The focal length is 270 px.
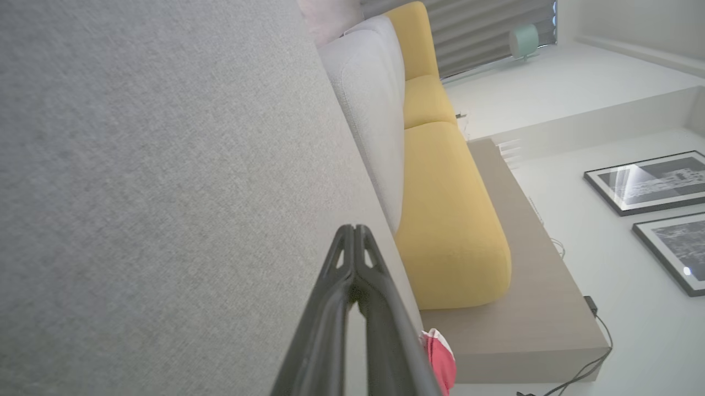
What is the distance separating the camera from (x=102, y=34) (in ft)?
0.410

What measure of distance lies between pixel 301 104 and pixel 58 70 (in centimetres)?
18.6

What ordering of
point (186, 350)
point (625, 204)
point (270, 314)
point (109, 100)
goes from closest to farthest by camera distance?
1. point (109, 100)
2. point (186, 350)
3. point (270, 314)
4. point (625, 204)

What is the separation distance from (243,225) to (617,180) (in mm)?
1679

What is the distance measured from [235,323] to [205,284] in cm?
3.7

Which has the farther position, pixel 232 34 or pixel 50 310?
pixel 232 34

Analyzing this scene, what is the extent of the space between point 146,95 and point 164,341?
131mm

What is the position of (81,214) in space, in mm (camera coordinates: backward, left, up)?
(-113, 116, -10)

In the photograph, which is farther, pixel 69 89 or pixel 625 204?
pixel 625 204

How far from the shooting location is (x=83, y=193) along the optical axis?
114 mm

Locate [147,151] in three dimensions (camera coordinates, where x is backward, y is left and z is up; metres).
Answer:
(-0.138, 0.105, 0.020)

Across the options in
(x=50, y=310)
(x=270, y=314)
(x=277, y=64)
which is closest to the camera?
(x=50, y=310)

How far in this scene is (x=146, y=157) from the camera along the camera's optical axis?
137 mm

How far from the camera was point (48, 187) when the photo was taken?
0.104m

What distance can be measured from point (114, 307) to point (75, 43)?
0.122 metres

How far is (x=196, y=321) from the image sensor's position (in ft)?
0.506

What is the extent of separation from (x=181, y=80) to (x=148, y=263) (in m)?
0.106

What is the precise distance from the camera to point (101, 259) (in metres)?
0.118

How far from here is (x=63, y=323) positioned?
0.106 meters

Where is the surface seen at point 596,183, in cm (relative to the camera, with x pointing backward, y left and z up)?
(-125.2, -118.2, 3.6)

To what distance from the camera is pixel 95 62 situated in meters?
0.121

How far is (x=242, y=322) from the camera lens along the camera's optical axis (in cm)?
17.9
